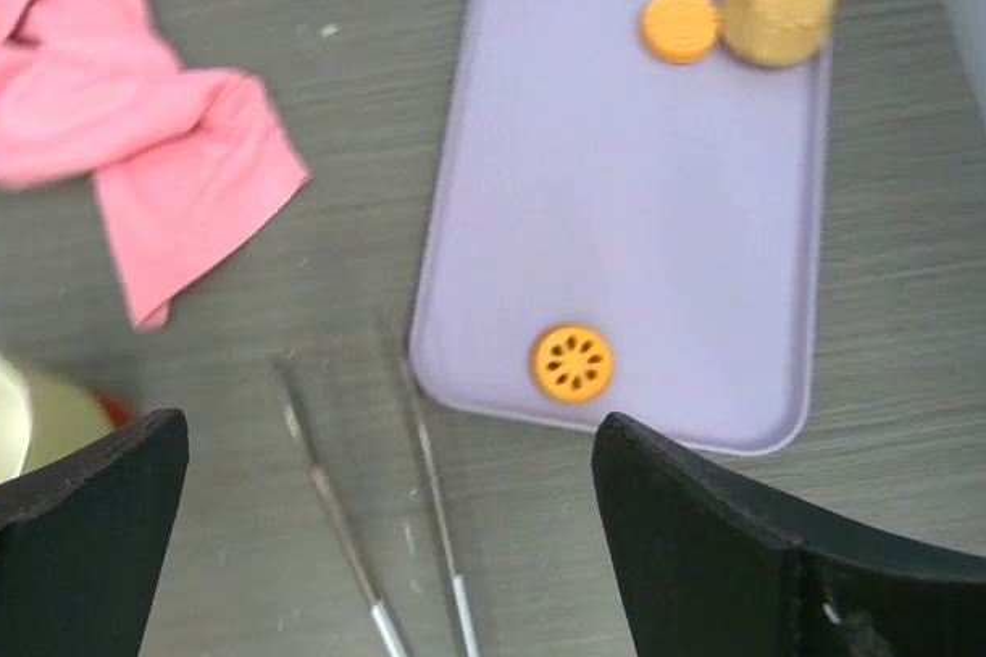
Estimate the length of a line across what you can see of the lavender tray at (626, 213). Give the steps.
True size: about 22.7 cm
Edges: (441, 164), (819, 223)
Apparent size = sqrt((819 - 441)^2 + (223 - 164)^2) = 383 px
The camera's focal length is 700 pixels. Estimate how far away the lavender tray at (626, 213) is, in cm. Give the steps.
Distance from the camera = focal length * true size / apparent size = 700 * 22.7 / 383 = 41.5 cm
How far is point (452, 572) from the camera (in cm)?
38.1
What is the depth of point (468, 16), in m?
0.45
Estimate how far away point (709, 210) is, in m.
0.42
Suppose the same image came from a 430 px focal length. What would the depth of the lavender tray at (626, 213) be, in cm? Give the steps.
Distance from the camera = focal length * true size / apparent size = 430 * 22.7 / 383 = 25.5 cm
